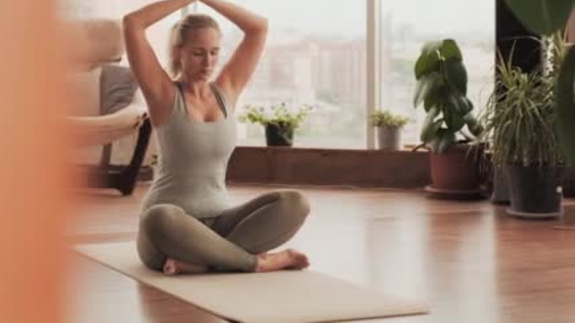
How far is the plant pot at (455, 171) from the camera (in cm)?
693.8
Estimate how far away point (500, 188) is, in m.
6.70
